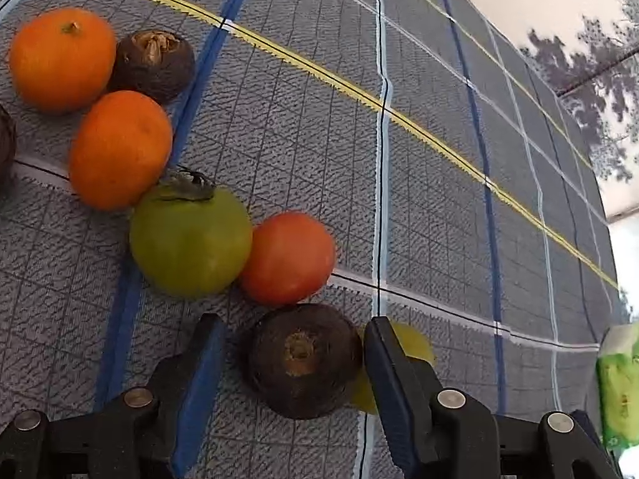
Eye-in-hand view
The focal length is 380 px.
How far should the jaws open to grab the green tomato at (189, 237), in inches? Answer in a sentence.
A grasp on the green tomato at (189, 237) requires a jaw opening of about 1.4 in.
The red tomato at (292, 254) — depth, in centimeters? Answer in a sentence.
The camera sees the red tomato at (292, 254) at a depth of 12.1 cm.
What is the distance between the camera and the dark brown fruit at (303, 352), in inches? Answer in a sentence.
The range from the camera to the dark brown fruit at (303, 352) is 4.5 in.
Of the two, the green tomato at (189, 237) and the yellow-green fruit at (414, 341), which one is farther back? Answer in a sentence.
Of the two, the green tomato at (189, 237) and the yellow-green fruit at (414, 341), the farther is the yellow-green fruit.
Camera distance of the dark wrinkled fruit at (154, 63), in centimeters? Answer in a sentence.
In camera coordinates, the dark wrinkled fruit at (154, 63) has a depth of 12.6 cm.
